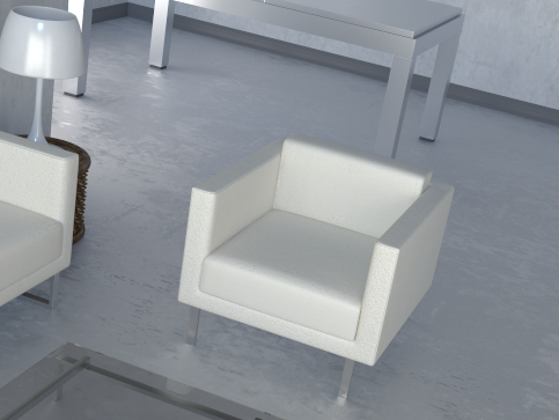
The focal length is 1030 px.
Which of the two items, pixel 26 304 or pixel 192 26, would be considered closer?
pixel 26 304

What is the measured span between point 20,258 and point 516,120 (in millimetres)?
4961

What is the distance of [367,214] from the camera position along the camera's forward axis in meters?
3.92

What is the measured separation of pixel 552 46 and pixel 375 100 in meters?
1.35

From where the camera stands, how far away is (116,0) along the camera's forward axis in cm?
852

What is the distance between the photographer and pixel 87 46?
6.27 m

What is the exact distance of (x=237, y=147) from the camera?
19.4ft

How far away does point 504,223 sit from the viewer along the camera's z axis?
5436 mm

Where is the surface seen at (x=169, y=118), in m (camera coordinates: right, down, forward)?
(-0.66, -0.55, 6.23)

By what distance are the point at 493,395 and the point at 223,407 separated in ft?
3.88

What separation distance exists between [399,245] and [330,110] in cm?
377

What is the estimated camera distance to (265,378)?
140 inches

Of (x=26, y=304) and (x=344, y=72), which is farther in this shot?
(x=344, y=72)

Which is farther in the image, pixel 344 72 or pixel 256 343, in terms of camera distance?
pixel 344 72

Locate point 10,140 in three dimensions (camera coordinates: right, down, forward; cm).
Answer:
(-95, -24, 366)

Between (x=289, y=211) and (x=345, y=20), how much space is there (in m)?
1.83

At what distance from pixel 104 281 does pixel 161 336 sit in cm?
46

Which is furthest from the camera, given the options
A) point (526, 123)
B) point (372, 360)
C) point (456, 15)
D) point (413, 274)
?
point (526, 123)

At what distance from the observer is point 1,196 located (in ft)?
12.2

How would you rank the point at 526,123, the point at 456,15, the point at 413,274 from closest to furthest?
1. the point at 413,274
2. the point at 456,15
3. the point at 526,123

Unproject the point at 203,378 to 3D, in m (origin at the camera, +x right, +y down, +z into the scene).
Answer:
(-0.26, 0.58, 3.49)

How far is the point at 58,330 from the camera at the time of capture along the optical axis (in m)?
3.65

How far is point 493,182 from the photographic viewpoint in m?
6.09
